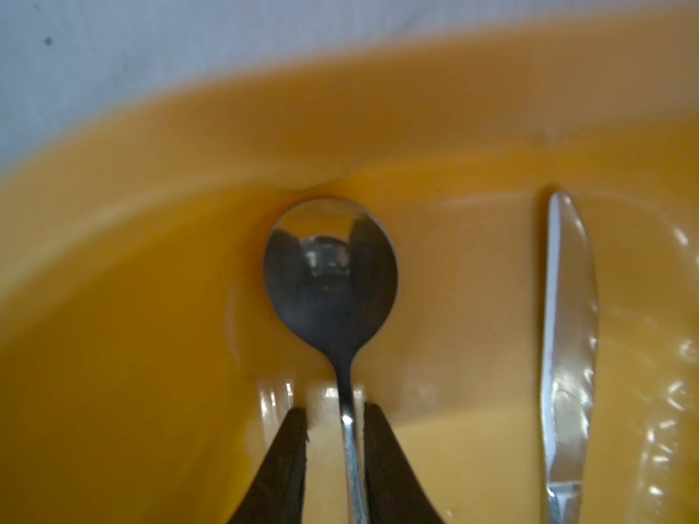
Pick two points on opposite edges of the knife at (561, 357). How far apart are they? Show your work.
Real span ≈ 1.6 cm
Opposite edges: (541, 356), (595, 359)
Span in pixels = √((595 - 541)² + (359 - 356)²) = 54 px
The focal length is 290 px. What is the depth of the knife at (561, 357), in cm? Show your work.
Depth = focal length · real span / span in pixels = 290 · 1.6 / 54 = 8.6 cm
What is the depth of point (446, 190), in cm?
7.6
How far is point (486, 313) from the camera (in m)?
0.09
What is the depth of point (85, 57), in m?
0.07
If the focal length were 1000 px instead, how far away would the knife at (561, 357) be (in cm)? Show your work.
Depth = focal length · real span / span in pixels = 1000 · 1.6 / 54 = 29.6 cm
